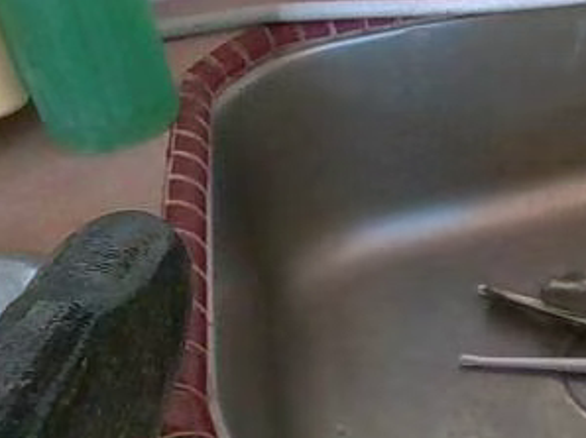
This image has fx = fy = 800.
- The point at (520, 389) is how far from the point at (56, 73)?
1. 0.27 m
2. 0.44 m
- 1. 0.27 m
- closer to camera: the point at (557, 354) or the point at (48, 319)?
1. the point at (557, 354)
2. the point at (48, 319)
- 2. the point at (48, 319)
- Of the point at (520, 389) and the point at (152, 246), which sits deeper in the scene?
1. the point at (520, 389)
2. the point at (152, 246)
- 1. the point at (520, 389)
